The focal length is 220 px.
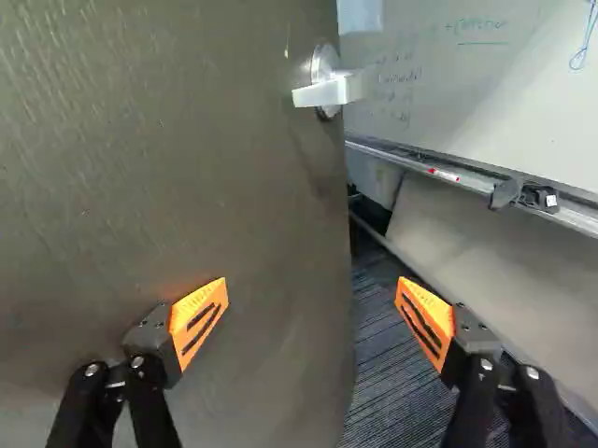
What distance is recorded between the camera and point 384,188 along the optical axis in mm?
1684

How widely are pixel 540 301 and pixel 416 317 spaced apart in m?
0.941

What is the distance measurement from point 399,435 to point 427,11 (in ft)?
4.506

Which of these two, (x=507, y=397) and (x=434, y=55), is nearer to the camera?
(x=507, y=397)

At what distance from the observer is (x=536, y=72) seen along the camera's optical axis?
487mm

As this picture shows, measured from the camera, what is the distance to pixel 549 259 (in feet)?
2.223

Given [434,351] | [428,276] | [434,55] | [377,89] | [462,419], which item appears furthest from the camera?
[428,276]

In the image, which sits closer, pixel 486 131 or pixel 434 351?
pixel 434 351

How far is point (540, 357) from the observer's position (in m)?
0.757

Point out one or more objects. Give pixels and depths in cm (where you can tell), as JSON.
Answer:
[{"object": "whiteboard", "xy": [467, 84], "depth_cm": 64.3}, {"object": "handle", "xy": [327, 91]}, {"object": "door", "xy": [178, 178]}]

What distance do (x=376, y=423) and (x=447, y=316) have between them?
0.881m

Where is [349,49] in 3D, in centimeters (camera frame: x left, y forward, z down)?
(-21.5, 109.6, -92.0)

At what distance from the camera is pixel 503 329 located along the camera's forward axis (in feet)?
2.856

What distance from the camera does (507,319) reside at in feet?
2.787

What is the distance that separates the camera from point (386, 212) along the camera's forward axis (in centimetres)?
174.2

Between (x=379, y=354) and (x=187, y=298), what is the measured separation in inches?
39.45

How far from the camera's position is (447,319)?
12.7cm

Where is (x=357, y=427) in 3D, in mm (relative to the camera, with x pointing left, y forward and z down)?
(-174, 749, 666)
